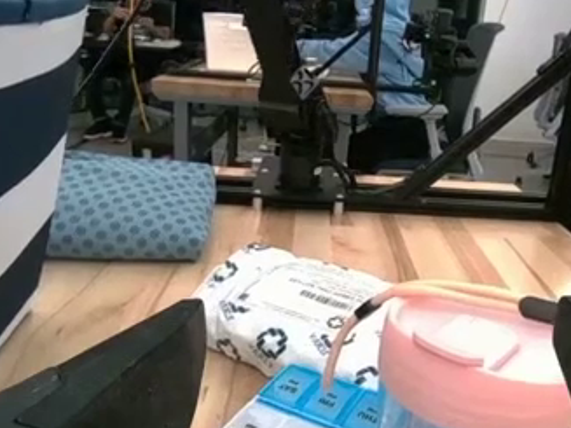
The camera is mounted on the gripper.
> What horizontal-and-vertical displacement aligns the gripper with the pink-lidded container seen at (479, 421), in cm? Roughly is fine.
Right by 4 centimetres, then down by 8 centimetres.
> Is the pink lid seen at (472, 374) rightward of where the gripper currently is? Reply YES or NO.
YES.
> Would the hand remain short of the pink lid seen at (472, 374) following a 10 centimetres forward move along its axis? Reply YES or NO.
NO.
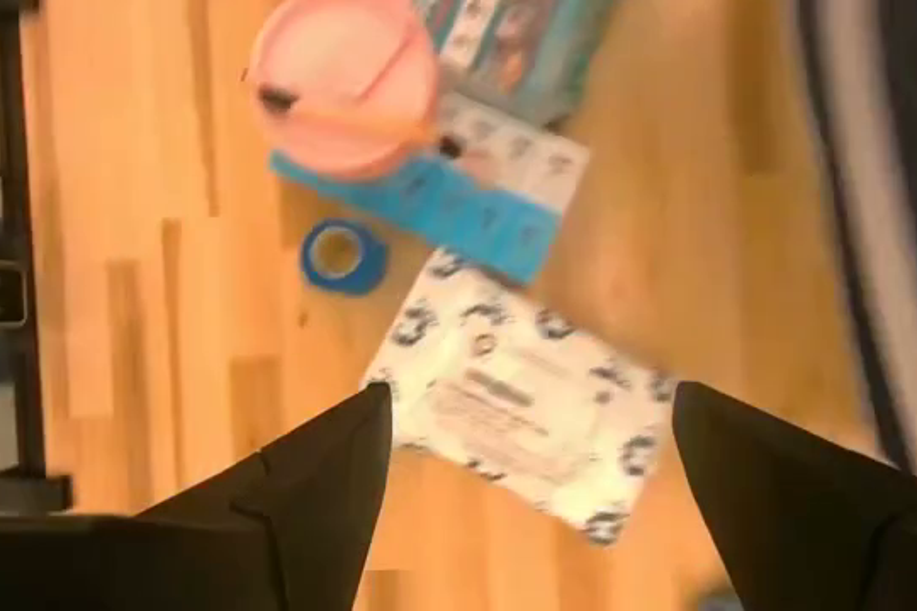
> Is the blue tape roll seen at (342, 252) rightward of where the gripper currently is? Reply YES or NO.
NO.
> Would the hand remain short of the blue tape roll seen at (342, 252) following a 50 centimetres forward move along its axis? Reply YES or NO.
NO.
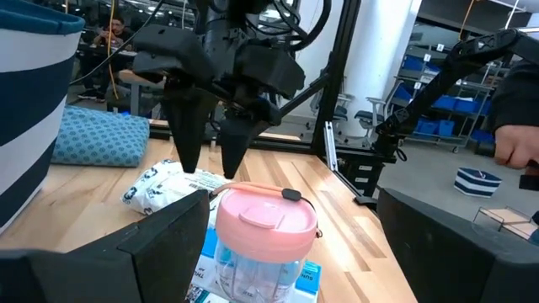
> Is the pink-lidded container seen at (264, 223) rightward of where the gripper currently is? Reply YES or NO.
NO.
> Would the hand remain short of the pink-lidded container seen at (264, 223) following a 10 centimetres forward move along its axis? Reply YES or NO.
NO.
